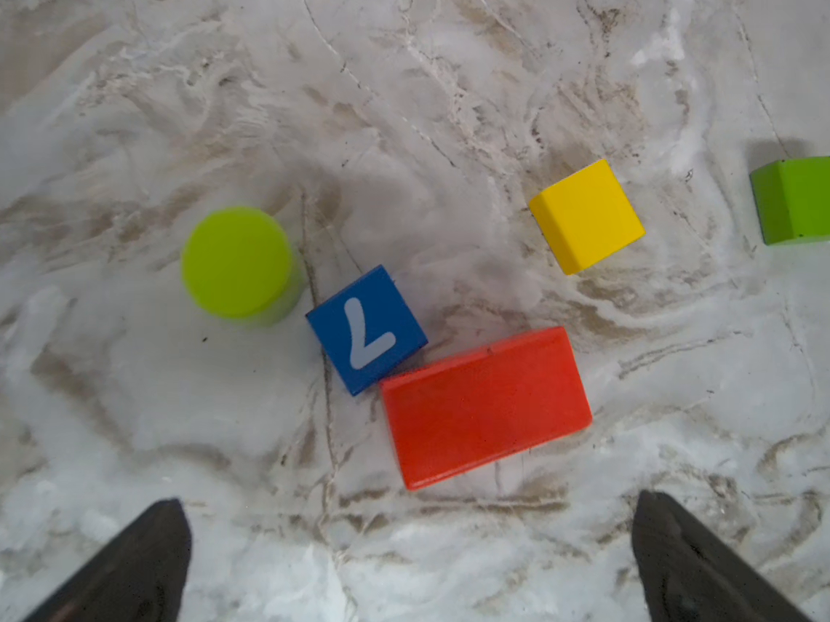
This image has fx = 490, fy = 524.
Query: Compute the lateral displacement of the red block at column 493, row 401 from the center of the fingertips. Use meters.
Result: right 0.025 meters
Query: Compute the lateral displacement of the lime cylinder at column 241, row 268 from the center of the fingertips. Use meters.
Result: left 0.047 meters
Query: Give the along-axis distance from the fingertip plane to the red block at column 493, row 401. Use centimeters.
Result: 5.2 centimeters
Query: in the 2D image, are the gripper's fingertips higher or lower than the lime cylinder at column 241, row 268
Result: lower
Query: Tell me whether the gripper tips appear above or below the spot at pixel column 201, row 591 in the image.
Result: above
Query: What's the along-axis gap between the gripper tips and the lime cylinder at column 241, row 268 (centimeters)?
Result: 6.0 centimeters
